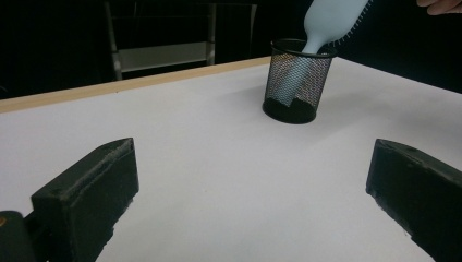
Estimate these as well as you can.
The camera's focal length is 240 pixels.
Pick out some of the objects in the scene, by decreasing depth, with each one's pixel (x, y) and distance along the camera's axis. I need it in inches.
1. light blue hairbrush: [326, 22], 12.1 in
2. black mesh pen holder: [295, 81], 12.1 in

